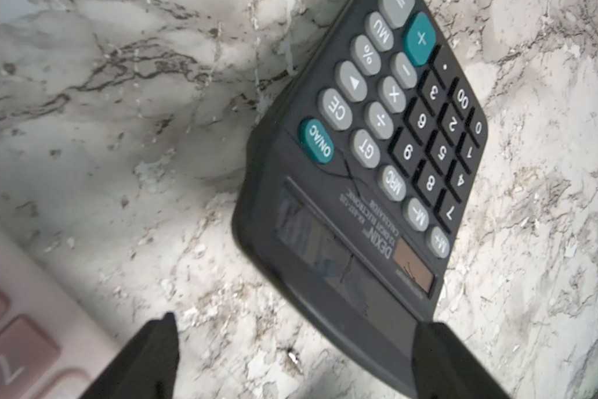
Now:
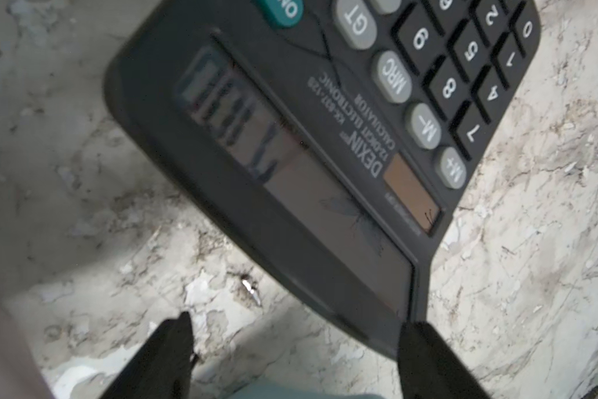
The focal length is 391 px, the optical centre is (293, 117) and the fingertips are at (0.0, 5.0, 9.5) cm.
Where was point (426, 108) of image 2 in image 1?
[416, 201]
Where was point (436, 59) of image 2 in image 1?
[419, 163]
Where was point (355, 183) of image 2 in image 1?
[375, 266]
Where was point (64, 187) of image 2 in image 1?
[165, 295]
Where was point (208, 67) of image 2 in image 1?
[284, 202]
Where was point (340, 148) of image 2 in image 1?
[363, 242]
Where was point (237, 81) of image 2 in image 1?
[300, 208]
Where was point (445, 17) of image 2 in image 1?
[422, 132]
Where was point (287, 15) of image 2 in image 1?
[324, 155]
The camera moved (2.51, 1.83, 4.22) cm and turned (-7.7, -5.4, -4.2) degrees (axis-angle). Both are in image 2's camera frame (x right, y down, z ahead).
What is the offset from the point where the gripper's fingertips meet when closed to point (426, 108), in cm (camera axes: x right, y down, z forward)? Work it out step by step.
Same point in image 1: (416, 201)
Lens distortion: small, but non-square pixels can throw off triangulation
Depth by eye ~ 11.3 cm
Right of the camera = (x - centre x) * depth / focal length = (426 - 293) * 11.3 / 391 = 3.8 cm
Down from the camera = (y - centre y) * depth / focal length = (108 - 117) * 11.3 / 391 = -0.3 cm
From the fingertips = (right, down, depth) - fingertips = (3.8, -0.3, 11.3) - (0.0, 5.0, 9.5) = (3.8, -5.3, 1.8) cm
Would closing now pinch that exact spot? no
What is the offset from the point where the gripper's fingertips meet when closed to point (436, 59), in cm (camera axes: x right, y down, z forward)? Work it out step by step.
Same point in image 1: (419, 163)
Lens distortion: small, but non-square pixels can throw off triangulation
Depth by eye ~ 11.7 cm
Right of the camera = (x - centre x) * depth / focal length = (436 - 293) * 11.7 / 391 = 4.3 cm
Down from the camera = (y - centre y) * depth / focal length = (59 - 117) * 11.7 / 391 = -1.7 cm
From the fingertips = (right, down, depth) - fingertips = (4.3, -1.7, 11.7) - (0.0, 5.0, 9.5) = (4.3, -6.7, 2.2) cm
Would closing now pinch that exact spot? no
